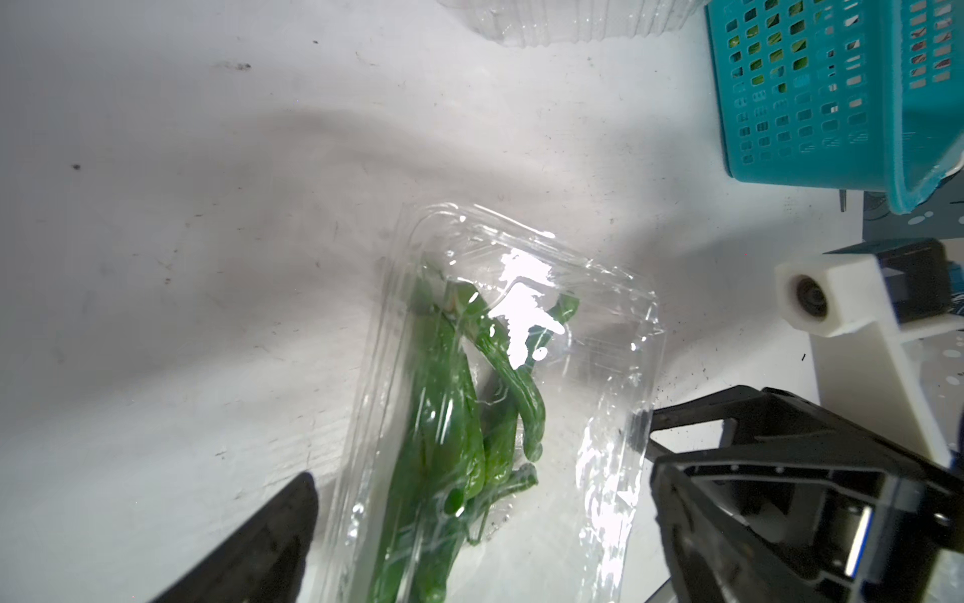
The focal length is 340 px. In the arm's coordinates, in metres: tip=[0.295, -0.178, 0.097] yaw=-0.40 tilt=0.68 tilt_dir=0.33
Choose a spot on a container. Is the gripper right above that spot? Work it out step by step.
Container: at (413, 409)
Spot straight below the gripper: (402, 407)
Offset right in the picture: about 0.004 m
Offset up in the picture: about -0.001 m
Picture right, in the arm's axes = (cos(yaw), sin(yaw)) = (cos(-0.40), sin(-0.40)) = (0.921, -0.389)
Picture up, in the arm's axes = (-sin(yaw), cos(yaw)) = (0.389, 0.921)
Move = offset right * picture right + offset up * picture up = 0.004 * (0.921, -0.389) + (-0.001) * (0.389, 0.921) = (0.003, -0.002) m
New position = tip + move = (0.295, -0.178) + (0.003, -0.002) = (0.298, -0.180) m
Distance to move = sqrt(0.003^2 + (-0.002)^2) = 0.004 m
Lined up (within 0.02 m)? 0.004 < 0.02, so yes
